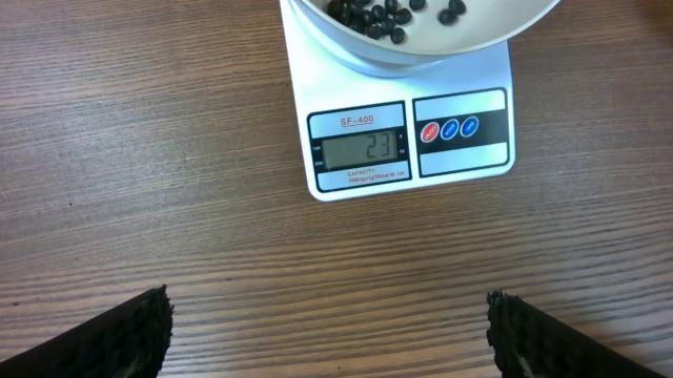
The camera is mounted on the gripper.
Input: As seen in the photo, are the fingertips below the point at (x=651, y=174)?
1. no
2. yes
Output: 2.
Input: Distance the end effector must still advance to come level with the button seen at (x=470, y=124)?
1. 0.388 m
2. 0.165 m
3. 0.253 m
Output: 2.
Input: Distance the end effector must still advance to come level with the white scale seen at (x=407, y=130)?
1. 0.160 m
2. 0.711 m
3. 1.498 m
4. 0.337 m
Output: 1.
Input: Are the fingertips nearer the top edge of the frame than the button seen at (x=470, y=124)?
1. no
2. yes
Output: 1.
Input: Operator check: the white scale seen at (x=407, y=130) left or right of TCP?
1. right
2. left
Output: 1.
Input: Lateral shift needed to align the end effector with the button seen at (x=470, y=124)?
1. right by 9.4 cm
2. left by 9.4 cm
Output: 1.
